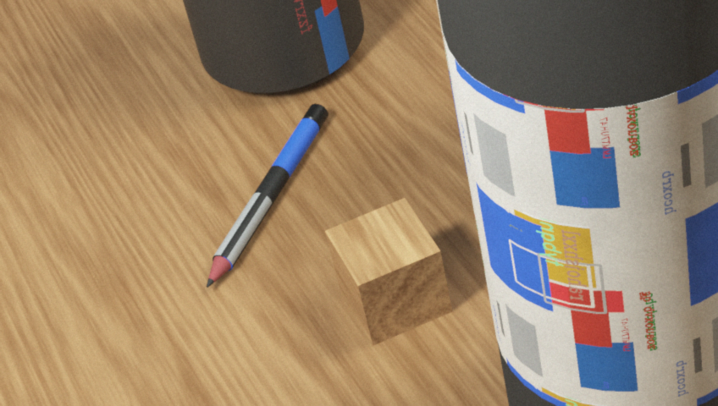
| farther-by the block at 389,271 vs point 648,124 (centimeters) | 14.3 |
| true distance the block at 389,271 to point 648,124 (centimeters) | 15.8 |
| larger camera distance point 597,134 or the pen at 267,192 | pen at 267,192 |
| depth at point 586,305 (centimeters) | 44.4 |
| depth reading for point 218,57 (centimeters) | 64.7 |
